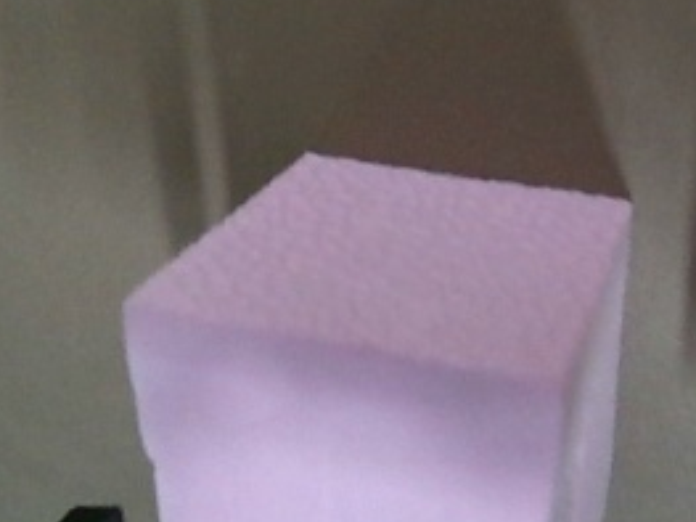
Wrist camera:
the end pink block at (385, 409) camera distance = 13.0 centimetres
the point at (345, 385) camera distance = 13.1 centimetres
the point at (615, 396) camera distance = 17.9 centimetres
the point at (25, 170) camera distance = 21.6 centimetres
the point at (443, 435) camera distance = 12.9 centimetres
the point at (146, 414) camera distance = 14.7 centimetres
